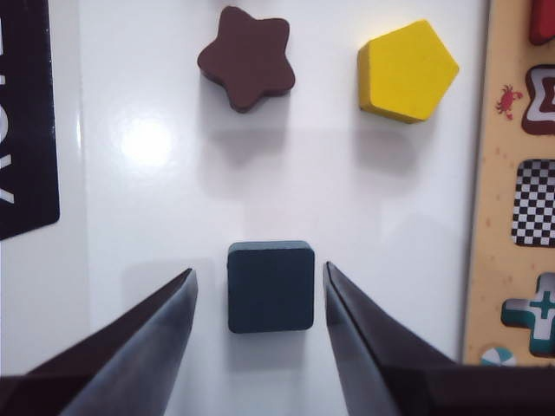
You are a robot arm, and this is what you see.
Guess how far the cube seen at (270, 286) is from the lens. A rough figure will do.
Answer:
Looks like 6in.
Check whether the width of the cube seen at (270, 286) is under 0.7in. Write 1 for yes and 0 for no.
Answer:
0
